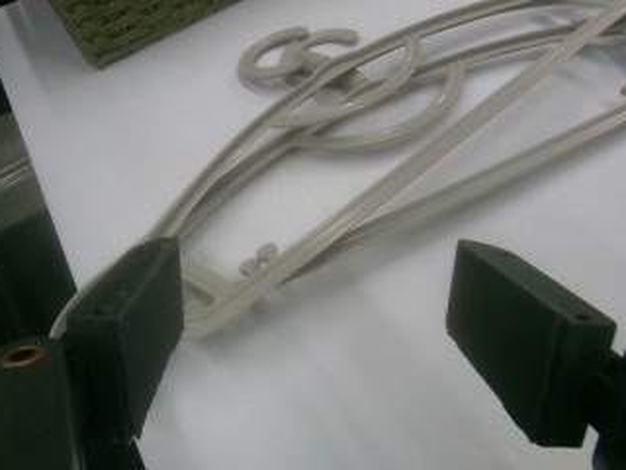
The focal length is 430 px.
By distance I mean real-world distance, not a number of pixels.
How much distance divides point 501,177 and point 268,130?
0.138m

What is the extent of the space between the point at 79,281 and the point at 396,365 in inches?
6.77

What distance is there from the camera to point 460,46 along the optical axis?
0.299 metres

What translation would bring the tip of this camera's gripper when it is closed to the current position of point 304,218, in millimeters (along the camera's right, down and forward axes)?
(-4, -16, 121)

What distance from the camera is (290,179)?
9.81 inches

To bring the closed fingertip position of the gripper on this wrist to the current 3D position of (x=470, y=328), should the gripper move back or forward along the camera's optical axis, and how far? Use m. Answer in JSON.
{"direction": "back", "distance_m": 0.020}

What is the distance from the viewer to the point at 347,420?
175 mm

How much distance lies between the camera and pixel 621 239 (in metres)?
0.208

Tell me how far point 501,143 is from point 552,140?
0.080 feet

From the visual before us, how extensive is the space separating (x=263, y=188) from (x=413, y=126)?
0.094 m

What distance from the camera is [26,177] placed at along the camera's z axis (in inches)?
47.80

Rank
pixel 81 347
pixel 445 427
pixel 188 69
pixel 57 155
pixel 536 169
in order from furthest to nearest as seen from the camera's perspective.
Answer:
pixel 188 69
pixel 57 155
pixel 536 169
pixel 445 427
pixel 81 347

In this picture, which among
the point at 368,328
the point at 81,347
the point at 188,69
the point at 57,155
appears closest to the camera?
the point at 81,347

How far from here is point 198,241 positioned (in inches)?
9.10

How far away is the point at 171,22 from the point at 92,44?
65mm

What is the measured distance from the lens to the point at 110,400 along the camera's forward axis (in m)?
0.067

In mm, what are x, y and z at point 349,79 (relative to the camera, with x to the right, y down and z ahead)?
(23, -101, 280)

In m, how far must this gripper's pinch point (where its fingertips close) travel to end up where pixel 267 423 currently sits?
0.098

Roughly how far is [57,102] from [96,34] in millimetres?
61

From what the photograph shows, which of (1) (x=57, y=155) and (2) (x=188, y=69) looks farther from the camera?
(2) (x=188, y=69)

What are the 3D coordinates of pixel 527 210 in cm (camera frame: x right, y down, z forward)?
(10.7, -1.2, 22.2)

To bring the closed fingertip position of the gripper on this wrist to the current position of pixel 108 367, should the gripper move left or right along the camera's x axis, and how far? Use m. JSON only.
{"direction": "left", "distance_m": 0.032}

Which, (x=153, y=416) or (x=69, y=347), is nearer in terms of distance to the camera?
(x=69, y=347)

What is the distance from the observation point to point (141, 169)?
26.6cm

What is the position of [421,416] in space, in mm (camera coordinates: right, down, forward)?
(43, 72, 173)

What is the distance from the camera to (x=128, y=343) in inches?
2.67

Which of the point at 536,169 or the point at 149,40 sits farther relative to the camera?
the point at 149,40
